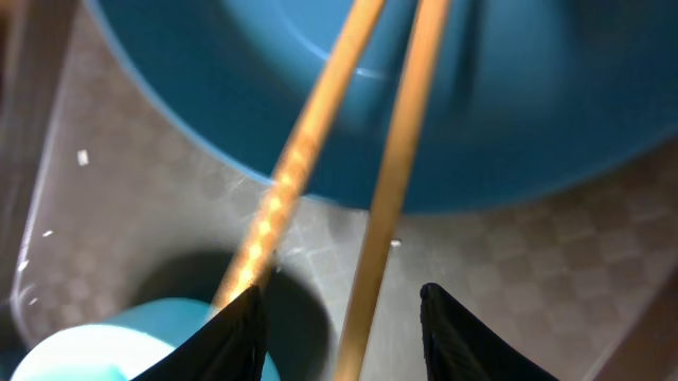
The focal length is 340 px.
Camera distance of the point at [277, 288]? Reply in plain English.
It's 16.0 centimetres away.
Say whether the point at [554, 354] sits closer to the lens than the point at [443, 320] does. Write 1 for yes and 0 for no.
0
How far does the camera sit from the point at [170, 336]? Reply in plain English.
About 13.1 centimetres from the camera.
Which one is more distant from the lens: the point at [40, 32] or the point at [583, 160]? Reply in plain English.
The point at [40, 32] is the farther one.
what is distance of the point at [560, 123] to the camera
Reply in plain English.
10.0 centimetres or so.
